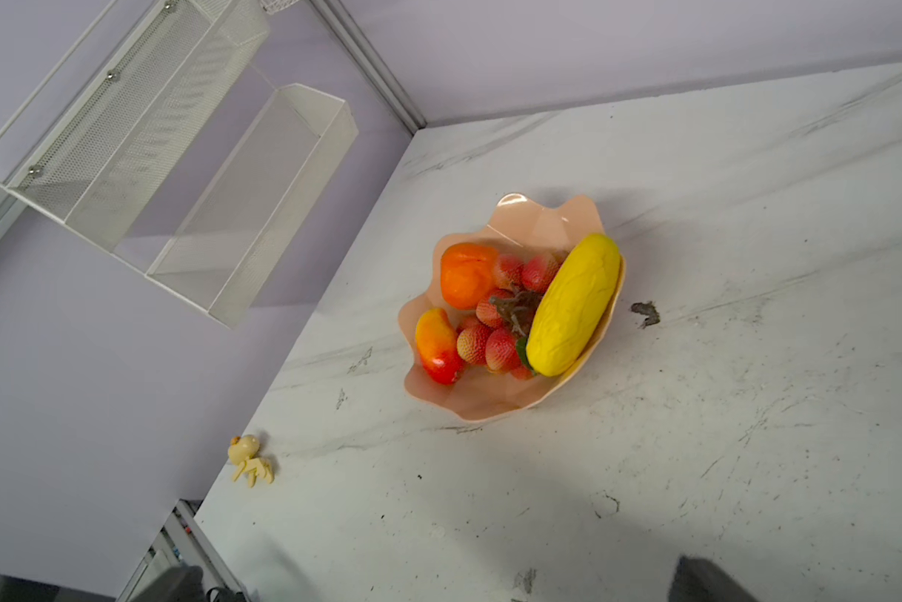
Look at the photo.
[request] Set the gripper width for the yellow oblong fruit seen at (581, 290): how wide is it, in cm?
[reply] 4.8cm
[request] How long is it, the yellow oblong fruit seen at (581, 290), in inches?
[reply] 4.8in
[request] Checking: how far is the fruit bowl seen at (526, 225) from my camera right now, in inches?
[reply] 22.1in
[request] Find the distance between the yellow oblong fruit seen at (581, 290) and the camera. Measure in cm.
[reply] 40.9cm
